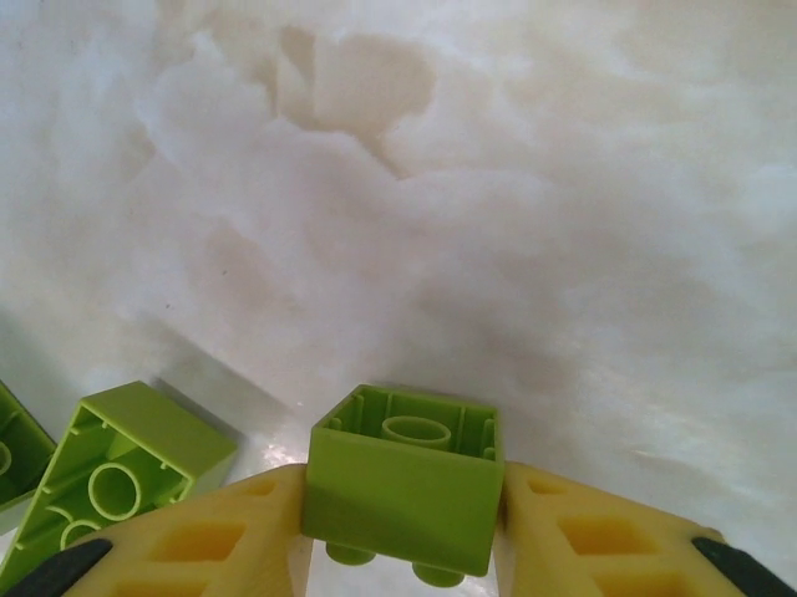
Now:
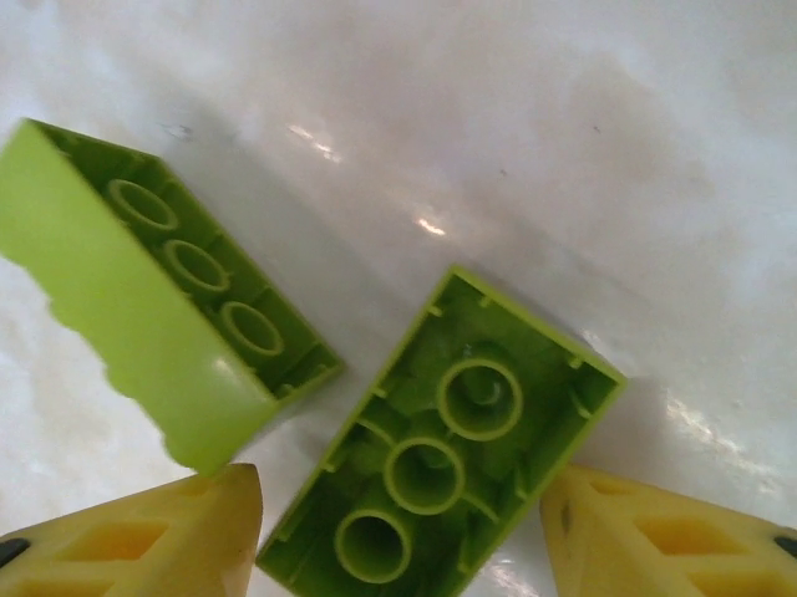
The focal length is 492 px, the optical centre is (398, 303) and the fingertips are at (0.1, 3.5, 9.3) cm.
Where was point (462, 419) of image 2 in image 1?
[107, 502]
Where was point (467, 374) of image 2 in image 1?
[107, 474]
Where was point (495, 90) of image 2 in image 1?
[155, 246]
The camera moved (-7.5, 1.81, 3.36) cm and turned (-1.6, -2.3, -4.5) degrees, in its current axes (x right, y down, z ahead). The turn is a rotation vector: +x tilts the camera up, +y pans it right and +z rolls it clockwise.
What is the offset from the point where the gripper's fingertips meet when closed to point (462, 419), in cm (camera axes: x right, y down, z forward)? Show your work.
Same point in image 1: (107, 502)
Lens distortion: small
Without the rotation = (107, 502) rotated by (1.6, 2.3, 4.5) degrees = (122, 460)
Disparity in x = 122 - 462 = -340 px
Pixels from centre = 122 - 398 = -276 px
Depth = (focal length * move right - pixels from centre * move ahead) / disparity = (492 * (-7.5) - (-276) * 3.36) / (-340) = (-3690 - (-927.36)) / (-340) = -2762.64 / (-340) = 8.1 cm
Right of the camera = (x - centre x) * depth / focal length = (462 - 398) * 8.1 / 492 = 1.1 cm
Down from the camera = (y - centre y) * depth / focal length = (419 - 303) * 8.1 / 492 = 1.9 cm
From the fingertips = (right, down, depth) - fingertips = (1.1, 1.9, 8.1) - (0.1, 3.5, 9.3) = (1.0, -1.6, -1.2) cm
If I closed now, would that point be between the fingertips? no
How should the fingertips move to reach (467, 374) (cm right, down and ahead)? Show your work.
Same point in image 1: (107, 474)
Lens distortion: small
Without the rotation = (107, 474) rotated by (1.6, 2.3, 4.5) degrees = (124, 433)
Disparity in x = 124 - 467 = -343 px
Pixels from centre = 124 - 398 = -274 px
Depth = (focal length * move right - pixels from centre * move ahead) / disparity = (492 * (-7.5) - (-274) * 3.36) / (-343) = (-3690 - (-920.64)) / (-343) = -2769.36 / (-343) = 8.1 cm
Right of the camera = (x - centre x) * depth / focal length = (467 - 398) * 8.1 / 492 = 1.1 cm
Down from the camera = (y - centre y) * depth / focal length = (374 - 303) * 8.1 / 492 = 1.2 cm
From the fingertips = (right, down, depth) - fingertips = (1.1, 1.2, 8.1) - (0.1, 3.5, 9.3) = (1.0, -2.3, -1.2) cm
If I closed now, would that point be between the fingertips? no
